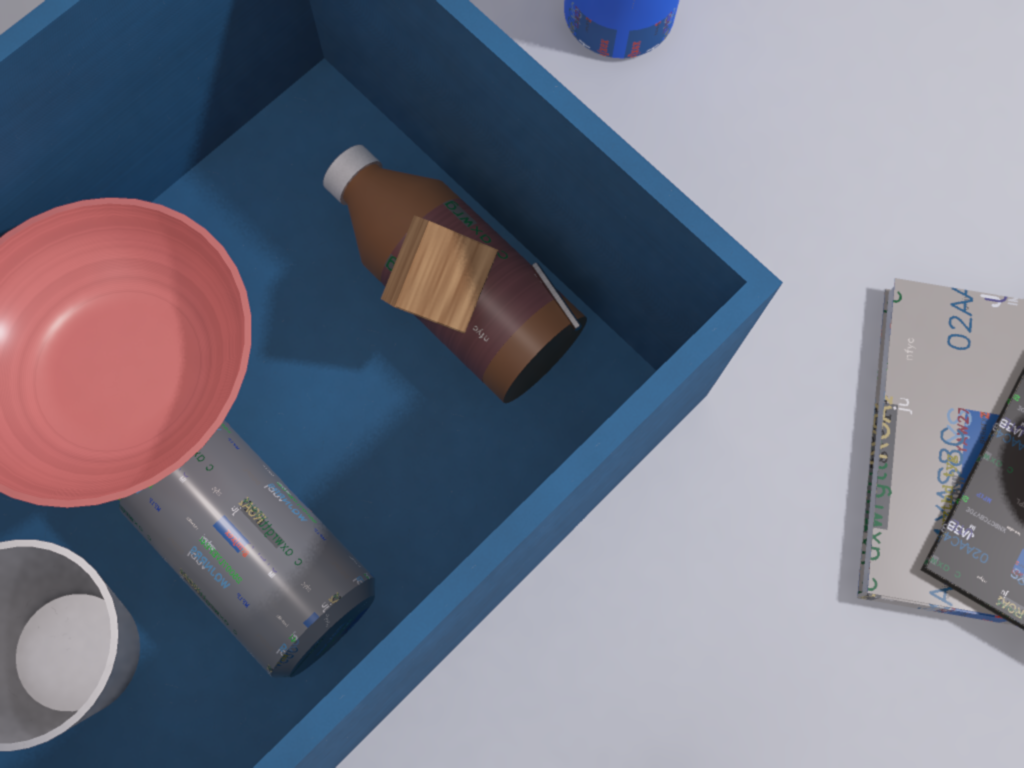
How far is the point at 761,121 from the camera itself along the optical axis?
66.8 centimetres

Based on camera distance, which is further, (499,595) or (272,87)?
(272,87)

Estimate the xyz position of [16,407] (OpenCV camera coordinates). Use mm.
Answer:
(-230, 11, 545)

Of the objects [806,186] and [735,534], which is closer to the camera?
[735,534]

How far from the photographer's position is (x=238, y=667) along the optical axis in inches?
22.78

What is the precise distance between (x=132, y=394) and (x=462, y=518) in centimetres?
17.3

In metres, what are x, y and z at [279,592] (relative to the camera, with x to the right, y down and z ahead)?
(-0.104, 0.093, 0.525)

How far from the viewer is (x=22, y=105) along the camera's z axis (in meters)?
0.510

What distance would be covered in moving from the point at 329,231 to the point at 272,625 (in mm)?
225

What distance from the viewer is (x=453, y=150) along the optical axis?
24.23 inches

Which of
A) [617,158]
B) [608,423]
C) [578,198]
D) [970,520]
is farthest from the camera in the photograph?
[970,520]

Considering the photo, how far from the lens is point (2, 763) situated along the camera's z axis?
0.565 meters

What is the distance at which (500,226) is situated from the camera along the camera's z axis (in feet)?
2.116

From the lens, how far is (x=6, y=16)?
2.227 ft

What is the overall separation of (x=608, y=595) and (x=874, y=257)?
239 mm

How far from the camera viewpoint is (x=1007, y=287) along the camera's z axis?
2.110 feet

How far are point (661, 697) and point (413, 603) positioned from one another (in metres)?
0.132

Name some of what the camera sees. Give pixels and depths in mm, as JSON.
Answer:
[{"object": "bowl", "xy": [113, 349], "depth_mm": 556}]
